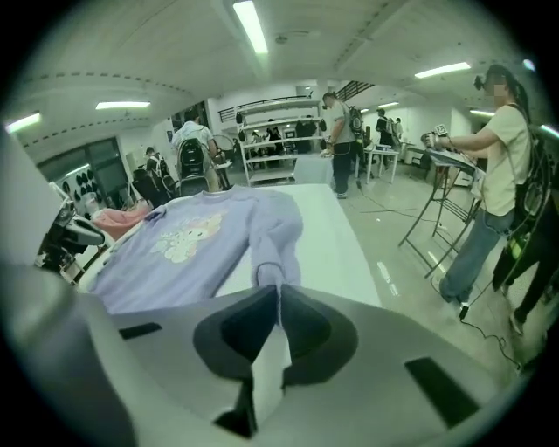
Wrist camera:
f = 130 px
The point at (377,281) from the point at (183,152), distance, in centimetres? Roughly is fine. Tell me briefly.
Measured in 3D, the distance from the point at (377,281) to the point at (183,152) is 230 cm.
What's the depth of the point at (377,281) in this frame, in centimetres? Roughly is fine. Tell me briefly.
Seen from the camera, the point at (377,281) lies at a depth of 87 cm.
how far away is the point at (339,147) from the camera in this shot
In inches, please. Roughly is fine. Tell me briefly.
The distance between the lens and the point at (339,147) is 67 in.
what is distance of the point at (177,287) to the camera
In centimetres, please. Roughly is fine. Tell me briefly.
The distance between the lens and the point at (177,287) is 17 cm.
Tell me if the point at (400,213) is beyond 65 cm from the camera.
Yes.
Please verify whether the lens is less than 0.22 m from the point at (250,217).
No.
